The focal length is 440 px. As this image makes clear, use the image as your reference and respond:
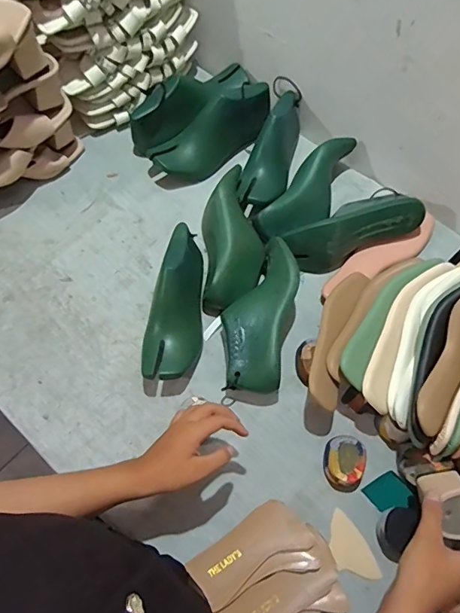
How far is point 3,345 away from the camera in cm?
63.6

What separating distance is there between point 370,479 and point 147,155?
61.5 centimetres

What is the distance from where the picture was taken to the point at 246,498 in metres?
0.56

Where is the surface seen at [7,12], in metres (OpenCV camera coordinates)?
(-0.284, -0.372, 0.590)

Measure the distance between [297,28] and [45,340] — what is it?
602 mm

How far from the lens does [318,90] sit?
0.76 metres

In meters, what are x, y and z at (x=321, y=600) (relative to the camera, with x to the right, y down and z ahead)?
(0.106, 0.341, 0.489)

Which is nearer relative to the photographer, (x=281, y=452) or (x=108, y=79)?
(x=281, y=452)

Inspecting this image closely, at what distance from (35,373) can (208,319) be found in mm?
261

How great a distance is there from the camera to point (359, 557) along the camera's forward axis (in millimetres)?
521

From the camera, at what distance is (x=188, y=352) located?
0.61 m

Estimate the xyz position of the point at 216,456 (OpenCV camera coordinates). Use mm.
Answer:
(-15, 164, 469)

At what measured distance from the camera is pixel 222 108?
2.437 feet

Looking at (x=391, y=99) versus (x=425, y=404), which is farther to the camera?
(x=391, y=99)

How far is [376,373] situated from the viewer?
22.01 inches

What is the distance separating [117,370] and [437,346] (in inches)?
16.78

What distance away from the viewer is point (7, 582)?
232 mm

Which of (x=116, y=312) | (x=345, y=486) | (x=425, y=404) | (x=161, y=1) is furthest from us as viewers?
(x=161, y=1)

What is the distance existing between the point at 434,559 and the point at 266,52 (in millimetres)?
761

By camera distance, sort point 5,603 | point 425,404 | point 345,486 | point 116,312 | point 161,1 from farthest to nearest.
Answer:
1. point 161,1
2. point 116,312
3. point 345,486
4. point 425,404
5. point 5,603

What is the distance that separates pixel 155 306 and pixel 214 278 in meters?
0.10

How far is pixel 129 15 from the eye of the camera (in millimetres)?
719

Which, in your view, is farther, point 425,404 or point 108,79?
point 108,79
